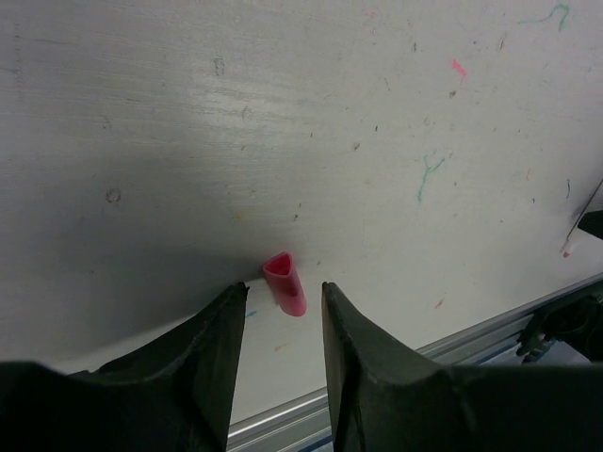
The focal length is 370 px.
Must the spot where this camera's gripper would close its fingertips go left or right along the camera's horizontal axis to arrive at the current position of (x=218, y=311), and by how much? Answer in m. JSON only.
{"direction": "left", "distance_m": 0.018}

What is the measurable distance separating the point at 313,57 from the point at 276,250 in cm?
7.3

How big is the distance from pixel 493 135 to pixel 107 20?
0.172 meters

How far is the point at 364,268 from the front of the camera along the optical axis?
0.615 feet

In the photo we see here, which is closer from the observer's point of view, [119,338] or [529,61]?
[119,338]

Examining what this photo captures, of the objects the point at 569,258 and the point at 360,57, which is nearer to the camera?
the point at 360,57

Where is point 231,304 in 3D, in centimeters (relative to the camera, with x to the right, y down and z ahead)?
(-2.5, 2.5, 12.0)

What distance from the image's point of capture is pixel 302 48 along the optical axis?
0.363ft

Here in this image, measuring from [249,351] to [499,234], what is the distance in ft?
0.603

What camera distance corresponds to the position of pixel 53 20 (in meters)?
0.079

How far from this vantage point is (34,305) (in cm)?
11.0

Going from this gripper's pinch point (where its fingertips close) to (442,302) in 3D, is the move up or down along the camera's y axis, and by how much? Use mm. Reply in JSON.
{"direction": "down", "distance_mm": 28}

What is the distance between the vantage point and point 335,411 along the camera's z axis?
3.83 inches

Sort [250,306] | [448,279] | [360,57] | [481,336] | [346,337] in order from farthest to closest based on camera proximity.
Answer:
[481,336] → [448,279] → [250,306] → [360,57] → [346,337]

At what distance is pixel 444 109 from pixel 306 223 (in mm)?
77

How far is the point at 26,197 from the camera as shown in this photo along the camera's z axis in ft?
0.308

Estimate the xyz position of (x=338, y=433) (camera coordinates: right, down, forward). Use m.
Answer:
(0.008, 0.051, 0.091)

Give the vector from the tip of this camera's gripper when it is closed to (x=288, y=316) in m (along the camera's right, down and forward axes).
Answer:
(-0.001, 0.018, 0.029)

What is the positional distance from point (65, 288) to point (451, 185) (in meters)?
0.173

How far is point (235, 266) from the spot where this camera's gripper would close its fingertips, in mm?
23

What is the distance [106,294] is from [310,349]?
11.5cm

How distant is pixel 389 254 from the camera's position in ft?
0.633

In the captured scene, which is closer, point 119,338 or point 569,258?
point 119,338

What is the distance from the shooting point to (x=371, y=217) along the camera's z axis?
16.9cm

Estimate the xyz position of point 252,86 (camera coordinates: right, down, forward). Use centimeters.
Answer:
(-1.6, -4.2, 10.9)

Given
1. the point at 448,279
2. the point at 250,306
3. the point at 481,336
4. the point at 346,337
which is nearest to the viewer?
the point at 346,337

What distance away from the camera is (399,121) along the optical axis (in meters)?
0.147
